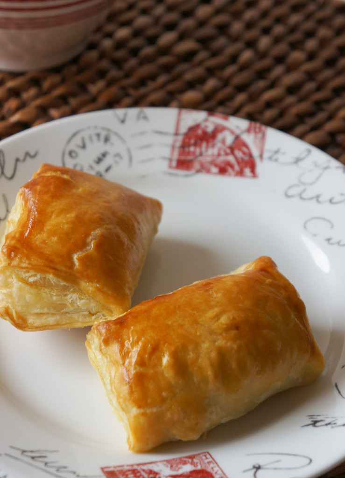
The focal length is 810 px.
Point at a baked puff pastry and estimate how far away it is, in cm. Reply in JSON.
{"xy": [204, 354], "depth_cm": 31.8}
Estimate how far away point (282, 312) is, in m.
0.331
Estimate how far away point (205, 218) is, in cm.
41.0
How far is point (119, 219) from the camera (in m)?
0.356
